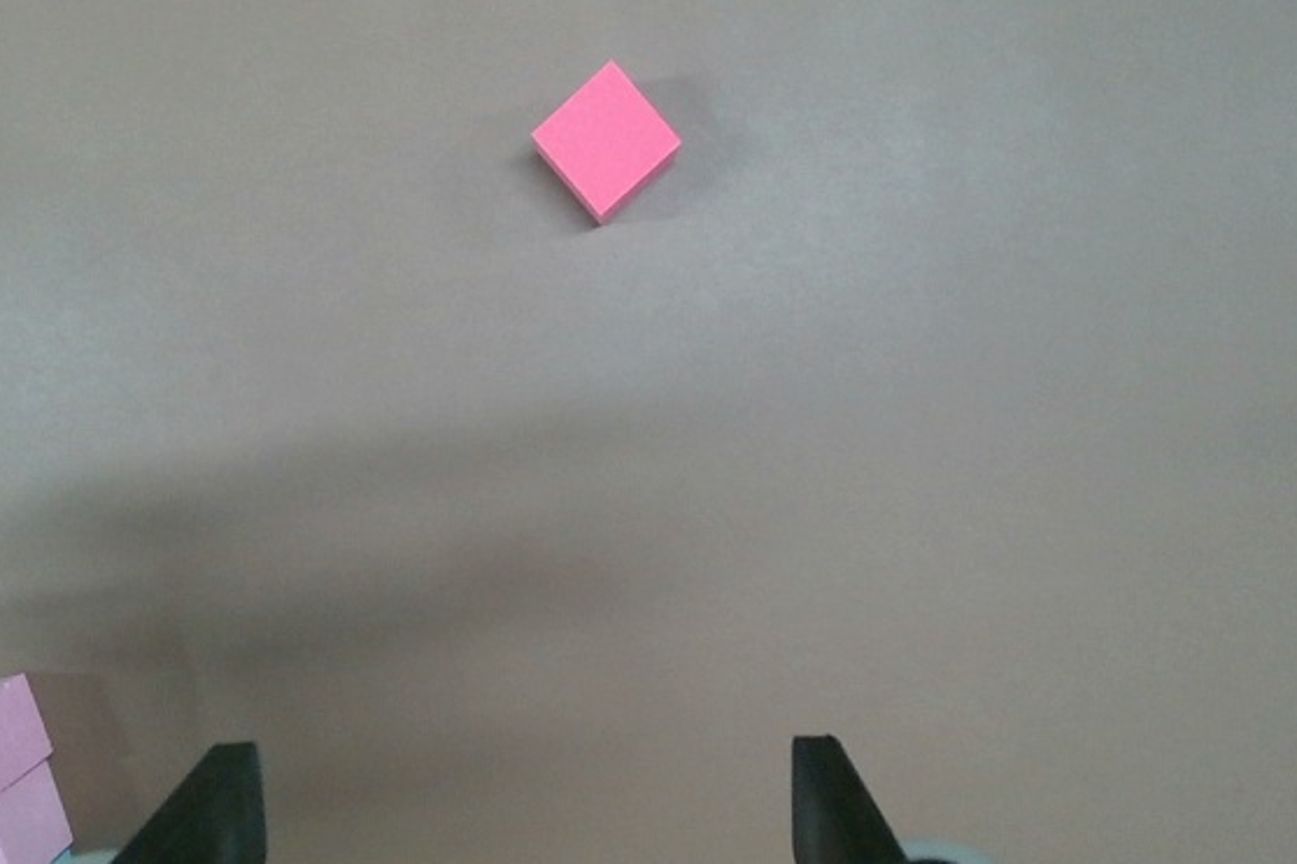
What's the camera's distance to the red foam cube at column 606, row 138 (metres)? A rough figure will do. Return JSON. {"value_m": 0.49}
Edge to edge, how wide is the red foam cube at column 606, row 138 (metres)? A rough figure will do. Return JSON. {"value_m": 0.06}
